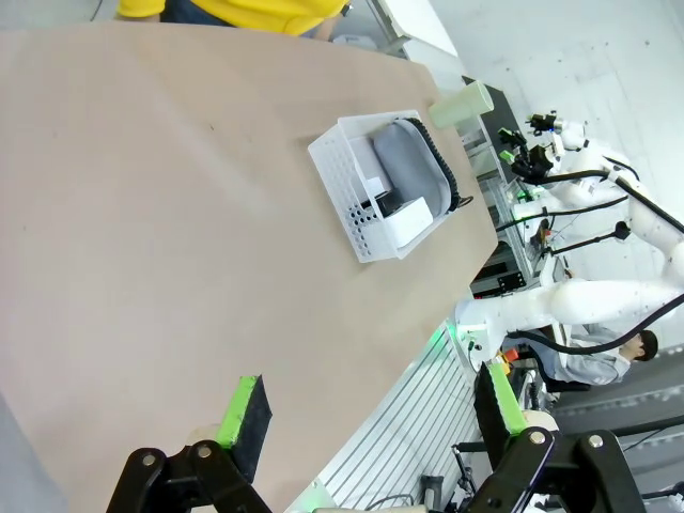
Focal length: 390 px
The point at [9, 332] and the perforated white plastic basket at [344, 182]: distance (mm)? Reply in plain English.
Approximately 446 mm.
The point at [540, 77] and the point at [459, 275]: distance (mm)? Reply in plain English.
Approximately 2695 mm.
The point at [190, 208] and the point at [98, 42]: distance (mm)? Reply in plain English.
Approximately 232 mm.
The point at [290, 454] and the point at [243, 360]: distance (mm)? Reply in plain English.
Approximately 124 mm.
Camera-to-perforated white plastic basket at [344, 182] range (mm)? Reply in plain English.
Somewhere near 537 mm.
Guess how far the point at [540, 77] is from the lens. [mm] Reply in plain English.
That's 2617 mm.
